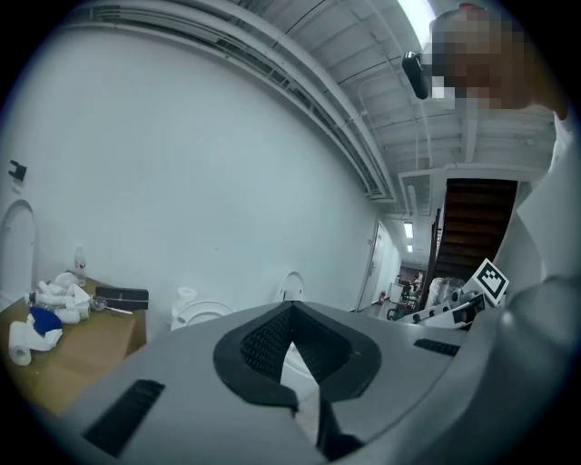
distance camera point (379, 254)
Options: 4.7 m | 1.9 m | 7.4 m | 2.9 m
2.9 m
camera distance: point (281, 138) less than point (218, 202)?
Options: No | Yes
No
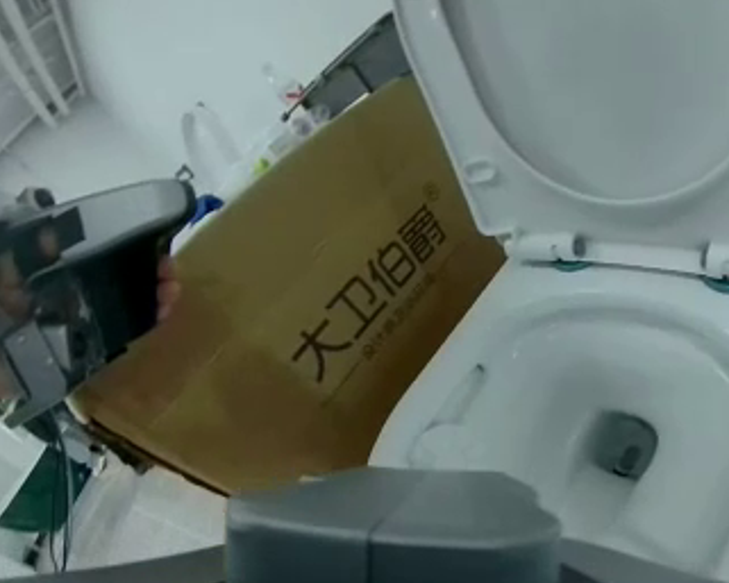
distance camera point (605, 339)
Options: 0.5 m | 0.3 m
0.3 m
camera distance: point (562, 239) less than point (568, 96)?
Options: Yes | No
No
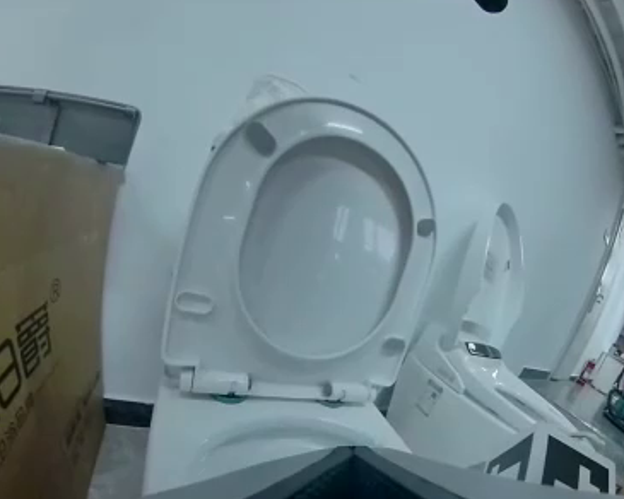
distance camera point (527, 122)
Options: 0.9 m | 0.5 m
0.9 m
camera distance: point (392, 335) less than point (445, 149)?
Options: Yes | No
Yes
